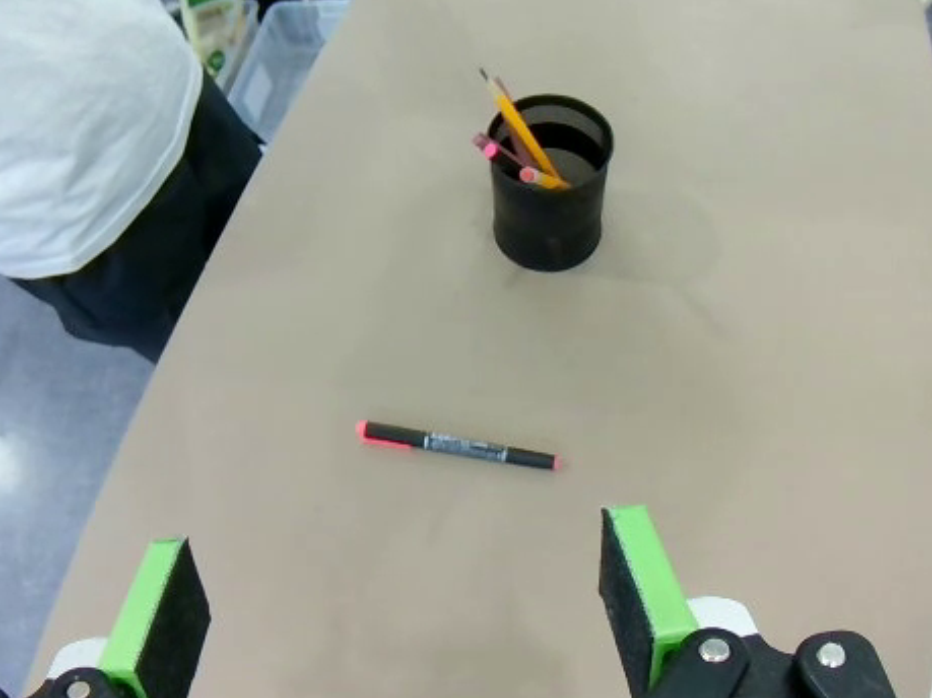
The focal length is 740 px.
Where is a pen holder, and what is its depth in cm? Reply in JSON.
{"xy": [547, 230], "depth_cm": 48.6}
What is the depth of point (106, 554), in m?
0.491
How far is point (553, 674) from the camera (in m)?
0.411
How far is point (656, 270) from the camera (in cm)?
51.5
